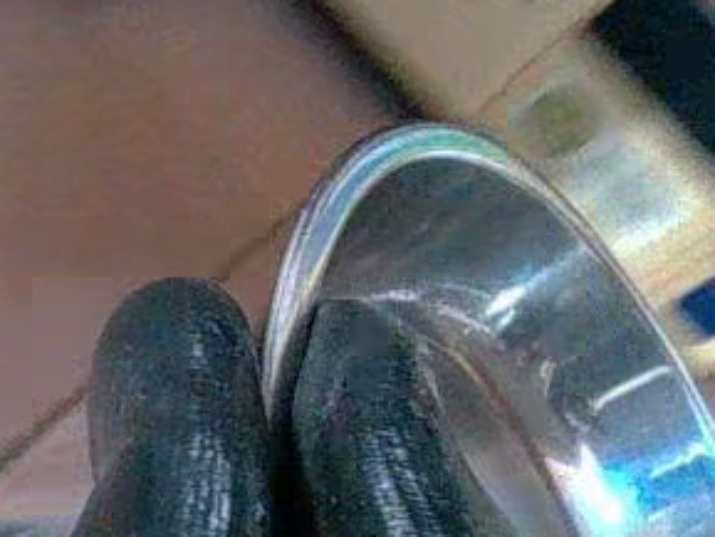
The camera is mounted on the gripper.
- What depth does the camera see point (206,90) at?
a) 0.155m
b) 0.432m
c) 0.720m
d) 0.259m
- d)
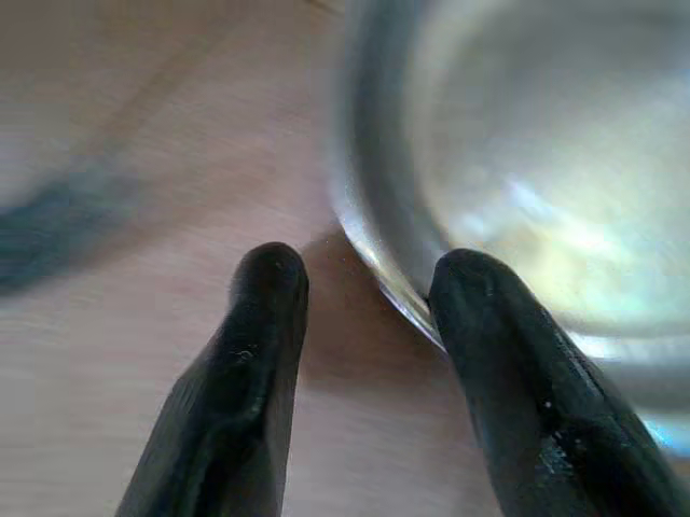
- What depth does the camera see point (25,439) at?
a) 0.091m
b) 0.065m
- a)
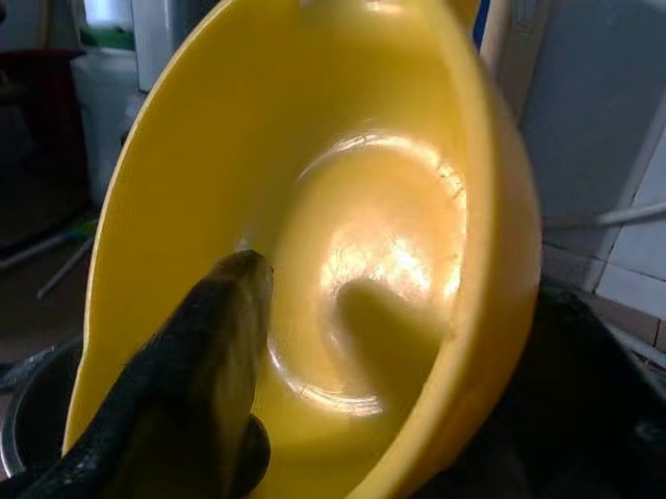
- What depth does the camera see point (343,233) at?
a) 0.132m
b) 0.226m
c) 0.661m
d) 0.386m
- a)
